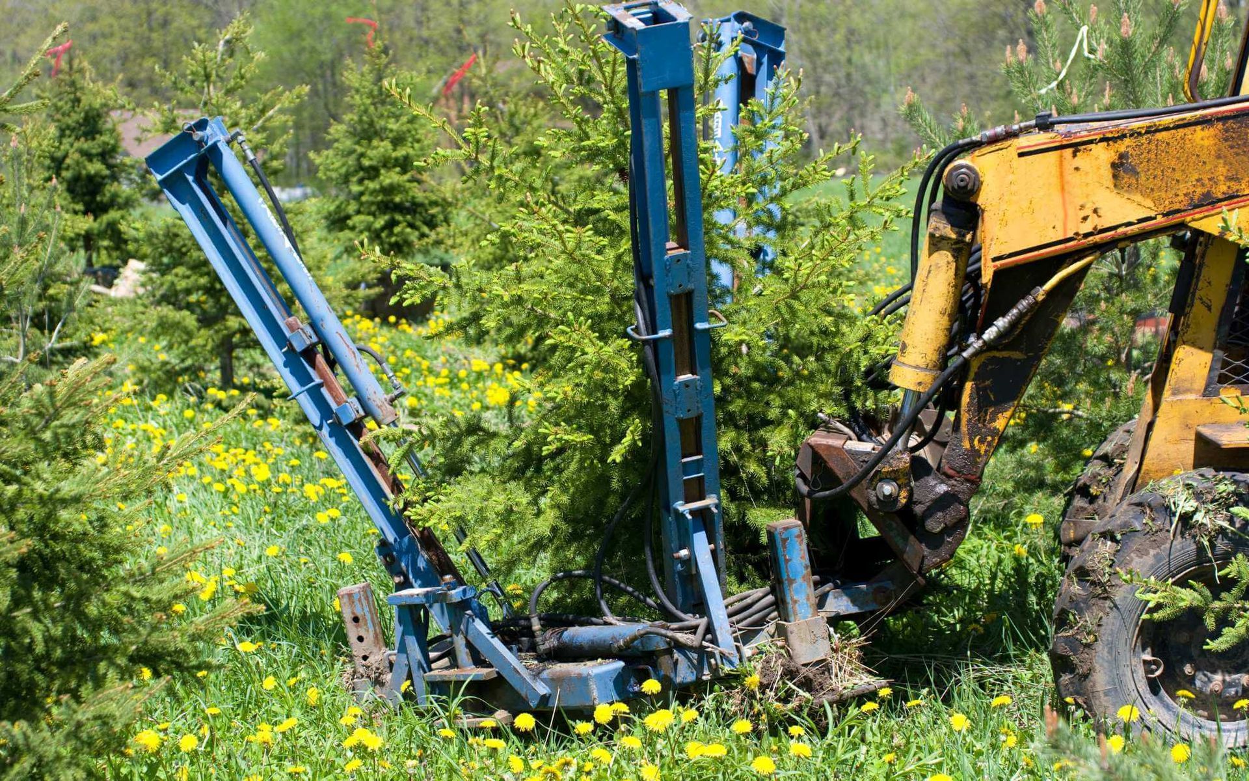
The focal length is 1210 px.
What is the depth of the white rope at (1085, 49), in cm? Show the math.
Edge pixels: (1087, 25), (1041, 95)
True size ≈ 35.7 cm
Size in the image = sqrt((1087 - 1041)^2 + (95 - 25)^2) = 84 px
Distance = focal length * true size / size in the image = 1210 * 35.7 / 84 = 514.2 cm
